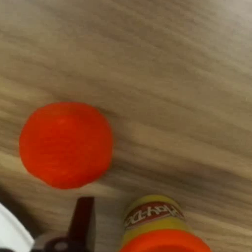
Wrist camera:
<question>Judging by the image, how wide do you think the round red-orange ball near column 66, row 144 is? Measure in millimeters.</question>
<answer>Approx. 44 millimeters</answer>
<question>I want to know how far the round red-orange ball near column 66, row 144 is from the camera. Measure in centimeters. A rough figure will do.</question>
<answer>Approx. 16 centimeters</answer>
